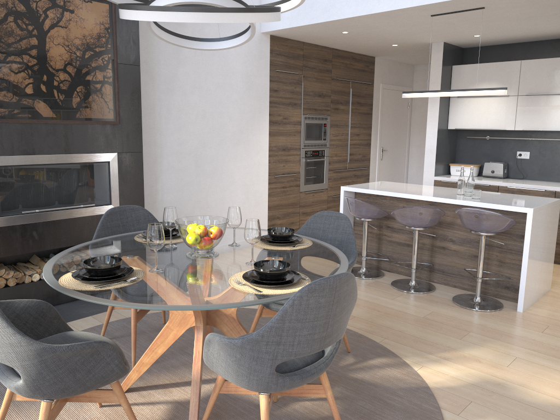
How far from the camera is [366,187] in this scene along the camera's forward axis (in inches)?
195

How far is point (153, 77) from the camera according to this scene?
4616 mm

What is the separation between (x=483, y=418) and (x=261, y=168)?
390 centimetres

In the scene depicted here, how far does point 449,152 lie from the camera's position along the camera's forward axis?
6434 mm

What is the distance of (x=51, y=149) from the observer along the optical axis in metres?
3.71

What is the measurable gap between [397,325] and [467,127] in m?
3.47

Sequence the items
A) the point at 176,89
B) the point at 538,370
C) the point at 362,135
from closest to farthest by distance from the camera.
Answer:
1. the point at 538,370
2. the point at 176,89
3. the point at 362,135

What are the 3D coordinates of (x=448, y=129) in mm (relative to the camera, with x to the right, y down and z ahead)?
(2189, -1043, 6312)

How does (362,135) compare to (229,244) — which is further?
(362,135)

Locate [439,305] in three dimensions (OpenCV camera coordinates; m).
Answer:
(1.33, 0.80, 4.02)

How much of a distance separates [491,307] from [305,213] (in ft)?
9.87

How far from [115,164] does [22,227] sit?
2.90ft

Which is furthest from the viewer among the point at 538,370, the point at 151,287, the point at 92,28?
the point at 92,28

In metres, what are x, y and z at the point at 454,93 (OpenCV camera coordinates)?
(1.61, -1.07, 4.48)

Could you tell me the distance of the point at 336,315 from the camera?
1.89 metres

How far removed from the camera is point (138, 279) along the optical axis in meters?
2.11

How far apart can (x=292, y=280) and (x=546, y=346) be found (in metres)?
2.20

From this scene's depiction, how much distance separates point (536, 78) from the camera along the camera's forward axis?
551cm

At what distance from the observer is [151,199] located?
477cm

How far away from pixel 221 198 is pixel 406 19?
8.70 feet

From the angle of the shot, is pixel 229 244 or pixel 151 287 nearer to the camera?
pixel 151 287

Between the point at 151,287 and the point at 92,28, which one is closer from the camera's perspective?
the point at 151,287

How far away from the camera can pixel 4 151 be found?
11.4 ft
